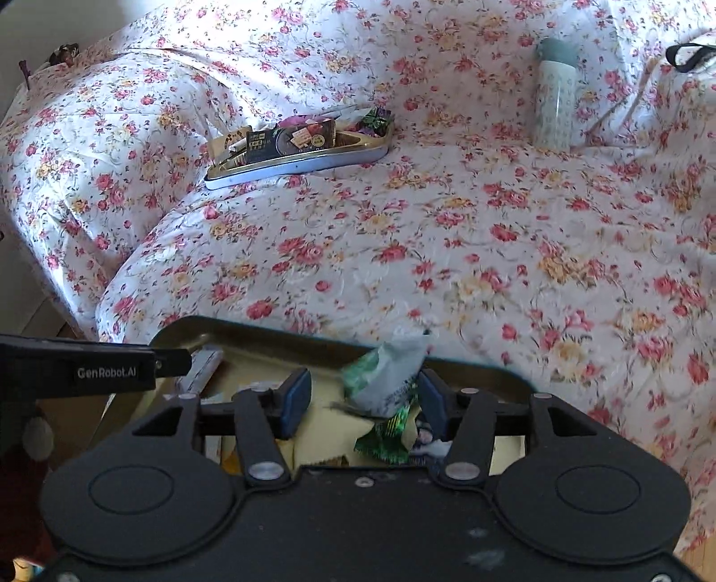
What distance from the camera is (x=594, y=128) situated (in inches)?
15.59

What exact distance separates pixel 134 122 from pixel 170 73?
138 mm

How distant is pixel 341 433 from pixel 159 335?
0.176 metres

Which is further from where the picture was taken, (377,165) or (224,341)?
(377,165)

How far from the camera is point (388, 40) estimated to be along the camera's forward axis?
41.3 cm

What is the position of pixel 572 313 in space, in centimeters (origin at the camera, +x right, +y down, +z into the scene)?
(15.3, 1.4, 21.5)

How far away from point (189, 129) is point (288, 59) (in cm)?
21.4

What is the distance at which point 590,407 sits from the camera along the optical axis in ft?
0.558

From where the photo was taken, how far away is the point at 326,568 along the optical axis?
35mm

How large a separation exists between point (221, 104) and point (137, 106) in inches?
6.95

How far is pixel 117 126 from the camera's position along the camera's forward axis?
36.3 cm

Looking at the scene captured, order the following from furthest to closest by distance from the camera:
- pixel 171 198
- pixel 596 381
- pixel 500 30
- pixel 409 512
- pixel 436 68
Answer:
1. pixel 171 198
2. pixel 436 68
3. pixel 500 30
4. pixel 596 381
5. pixel 409 512

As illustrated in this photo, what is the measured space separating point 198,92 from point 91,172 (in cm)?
25.2

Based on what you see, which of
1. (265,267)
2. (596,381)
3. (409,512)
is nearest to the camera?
(409,512)

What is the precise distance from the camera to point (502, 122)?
490 millimetres

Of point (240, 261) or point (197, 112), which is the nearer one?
point (240, 261)

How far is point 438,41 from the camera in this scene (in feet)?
1.315

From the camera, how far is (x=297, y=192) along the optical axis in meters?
0.416

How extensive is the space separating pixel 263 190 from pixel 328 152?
103 mm

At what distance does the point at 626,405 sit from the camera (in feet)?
0.530

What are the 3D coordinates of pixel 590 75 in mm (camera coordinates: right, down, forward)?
(348, -340, 346)

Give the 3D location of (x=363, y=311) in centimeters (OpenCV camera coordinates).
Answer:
(-0.3, 1.3, 25.1)

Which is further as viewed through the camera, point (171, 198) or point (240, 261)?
point (171, 198)
